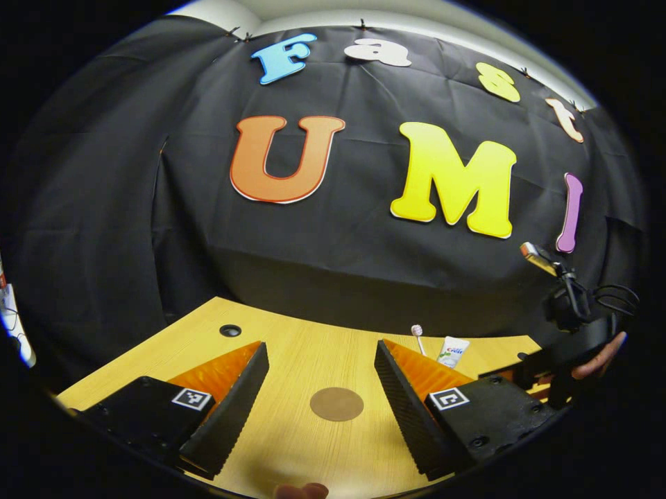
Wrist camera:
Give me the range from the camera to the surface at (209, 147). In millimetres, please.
519 mm
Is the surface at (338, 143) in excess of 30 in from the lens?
no
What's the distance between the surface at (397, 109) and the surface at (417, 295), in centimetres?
56.2 cm
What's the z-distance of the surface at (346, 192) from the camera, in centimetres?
51.9 cm
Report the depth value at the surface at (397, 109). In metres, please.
0.461 m
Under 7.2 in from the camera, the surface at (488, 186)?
no
